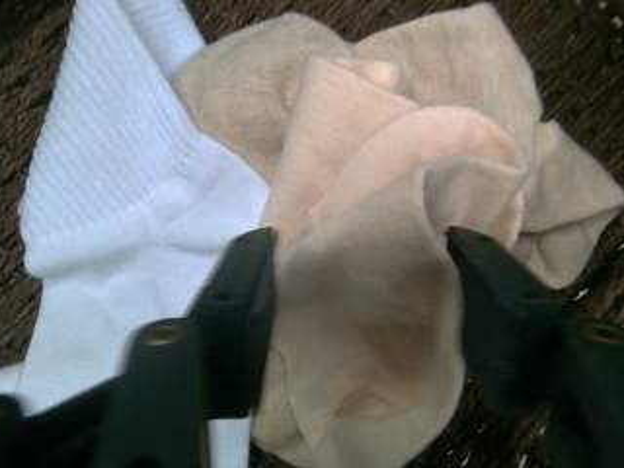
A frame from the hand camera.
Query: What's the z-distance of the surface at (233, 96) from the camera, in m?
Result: ~0.142 metres
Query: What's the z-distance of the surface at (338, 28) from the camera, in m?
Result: ~0.179 metres
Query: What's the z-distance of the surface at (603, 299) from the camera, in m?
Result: ~0.150 metres
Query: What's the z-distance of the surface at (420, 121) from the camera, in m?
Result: ~0.099 metres
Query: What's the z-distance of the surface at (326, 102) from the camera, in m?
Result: ~0.127 metres
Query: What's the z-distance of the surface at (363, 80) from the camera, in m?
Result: ~0.126 metres
